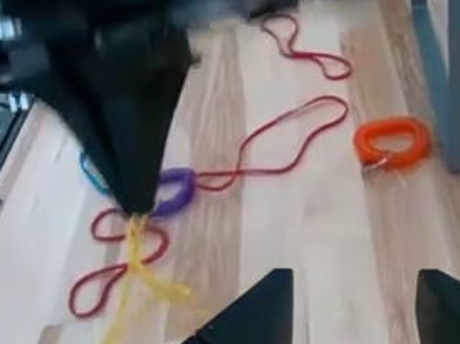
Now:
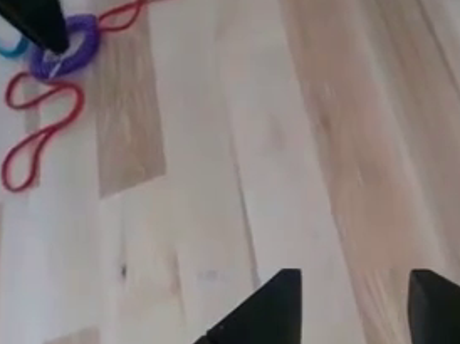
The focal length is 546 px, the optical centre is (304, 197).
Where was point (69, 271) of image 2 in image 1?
out of view
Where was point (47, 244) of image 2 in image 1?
out of view
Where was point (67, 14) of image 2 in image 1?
[168, 165]
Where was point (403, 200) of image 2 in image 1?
out of view
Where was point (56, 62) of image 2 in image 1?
[148, 207]
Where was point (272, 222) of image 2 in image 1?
out of view
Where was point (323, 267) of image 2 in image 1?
out of view
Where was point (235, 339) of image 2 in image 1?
on the gripper
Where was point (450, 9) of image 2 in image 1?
out of view
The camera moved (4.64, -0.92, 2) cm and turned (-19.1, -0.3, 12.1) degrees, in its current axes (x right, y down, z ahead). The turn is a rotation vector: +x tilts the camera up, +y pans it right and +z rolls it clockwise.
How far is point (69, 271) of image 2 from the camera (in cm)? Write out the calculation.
In image 1: out of view, so can't triangulate
Depth ~ 31.1 cm
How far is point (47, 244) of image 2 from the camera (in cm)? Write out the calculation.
In image 1: out of view, so can't triangulate
Depth ~ 32.4 cm
